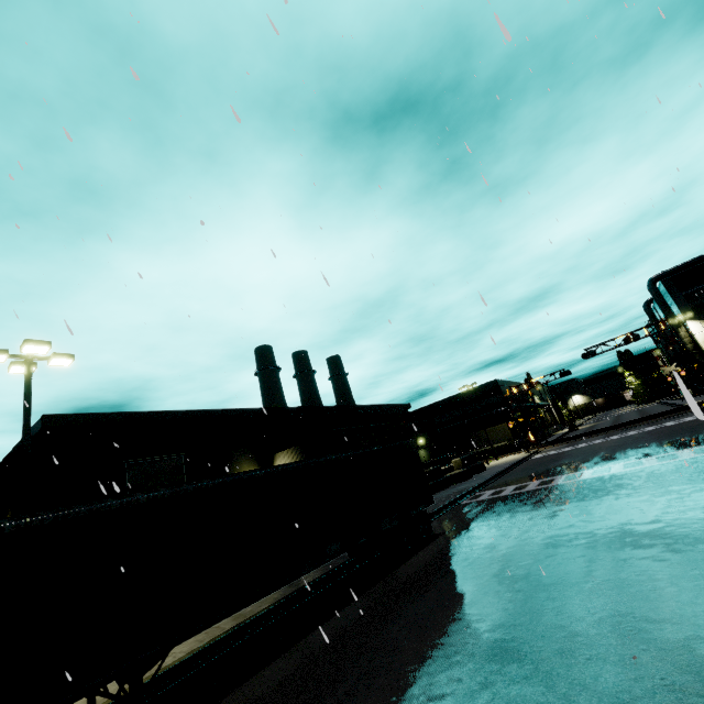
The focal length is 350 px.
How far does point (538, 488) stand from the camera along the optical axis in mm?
18531

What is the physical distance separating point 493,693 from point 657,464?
16.3m

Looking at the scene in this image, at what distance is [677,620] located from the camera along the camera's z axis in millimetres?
5133

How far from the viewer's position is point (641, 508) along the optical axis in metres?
10.5

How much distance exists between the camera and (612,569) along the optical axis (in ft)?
23.9

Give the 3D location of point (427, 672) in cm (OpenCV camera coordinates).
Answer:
(121, 515, 566)

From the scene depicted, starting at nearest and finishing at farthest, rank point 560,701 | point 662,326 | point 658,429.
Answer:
point 560,701 < point 658,429 < point 662,326

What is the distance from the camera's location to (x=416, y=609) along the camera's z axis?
812 centimetres

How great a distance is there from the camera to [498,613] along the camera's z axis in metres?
6.87

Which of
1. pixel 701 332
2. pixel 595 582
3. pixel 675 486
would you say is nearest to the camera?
pixel 595 582

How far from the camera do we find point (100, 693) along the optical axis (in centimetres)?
684

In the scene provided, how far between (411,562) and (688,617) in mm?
8113

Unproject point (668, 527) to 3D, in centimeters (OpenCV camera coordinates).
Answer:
(771, 428, 858)

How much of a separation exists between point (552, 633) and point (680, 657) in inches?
67.4

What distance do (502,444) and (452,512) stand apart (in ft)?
112

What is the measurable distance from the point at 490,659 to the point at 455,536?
8.80 metres

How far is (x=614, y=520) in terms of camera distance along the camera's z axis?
10.2 metres

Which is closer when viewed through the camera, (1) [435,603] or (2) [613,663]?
(2) [613,663]

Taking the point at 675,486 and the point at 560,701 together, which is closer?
the point at 560,701

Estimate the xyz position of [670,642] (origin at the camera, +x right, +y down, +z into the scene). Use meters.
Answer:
(4.29, 3.92, 4.74)

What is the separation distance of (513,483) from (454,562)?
1460 cm

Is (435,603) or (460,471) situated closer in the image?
(435,603)

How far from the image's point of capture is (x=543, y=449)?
41.9 metres
